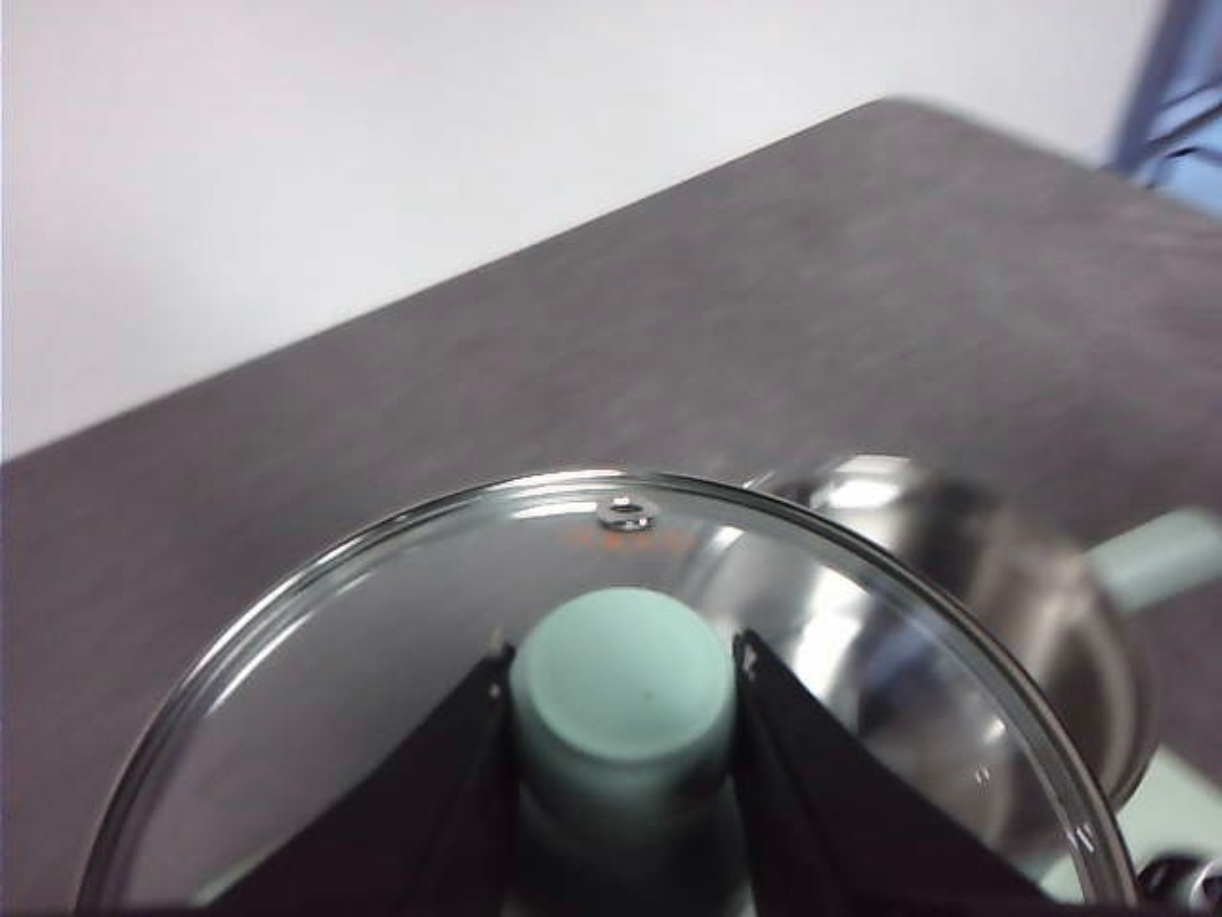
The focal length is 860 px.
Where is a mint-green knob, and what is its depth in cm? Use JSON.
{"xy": [621, 679], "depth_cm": 10.7}
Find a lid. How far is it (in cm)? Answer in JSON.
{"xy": [319, 679], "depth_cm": 15.9}
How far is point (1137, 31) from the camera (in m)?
1.206
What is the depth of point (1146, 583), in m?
0.345
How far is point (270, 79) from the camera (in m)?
0.518
